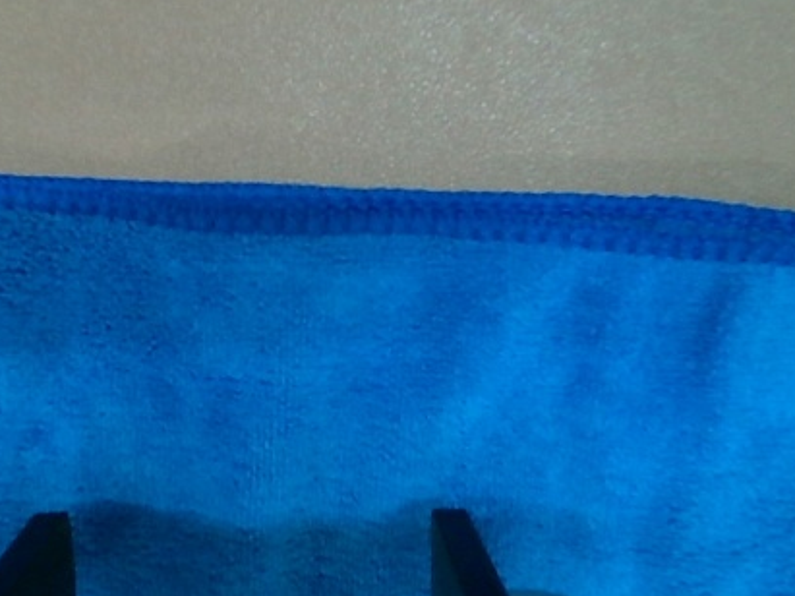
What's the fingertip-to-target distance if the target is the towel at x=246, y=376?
About 40 millimetres
